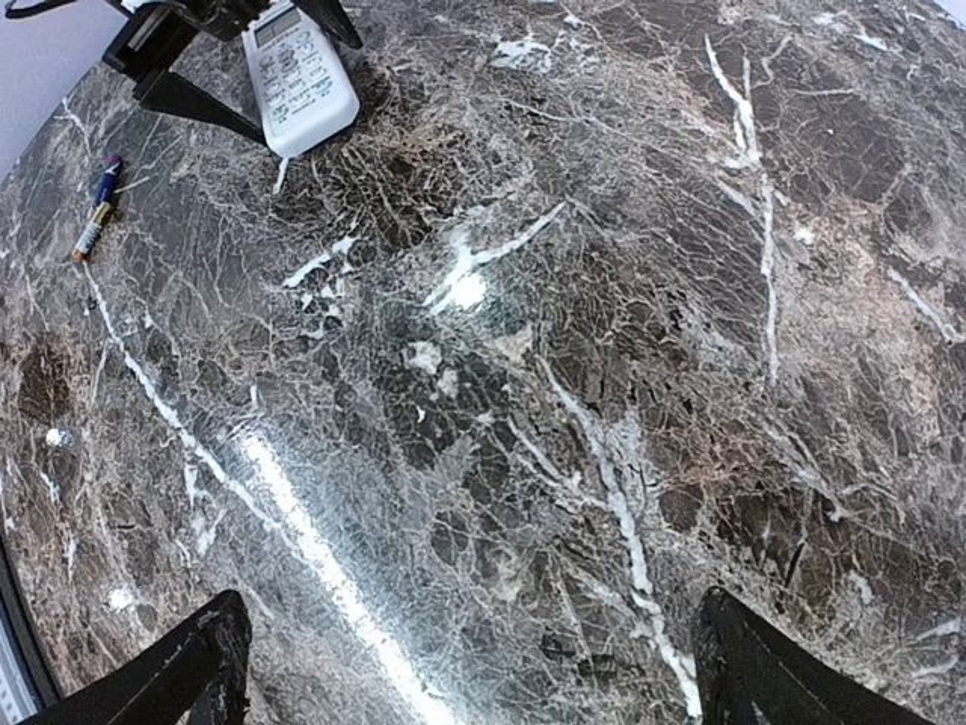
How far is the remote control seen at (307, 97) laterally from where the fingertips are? 8.0 cm left.
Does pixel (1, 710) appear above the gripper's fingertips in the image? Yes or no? No.
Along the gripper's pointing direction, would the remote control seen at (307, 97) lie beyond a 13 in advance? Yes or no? No.
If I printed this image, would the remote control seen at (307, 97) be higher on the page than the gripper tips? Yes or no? Yes.
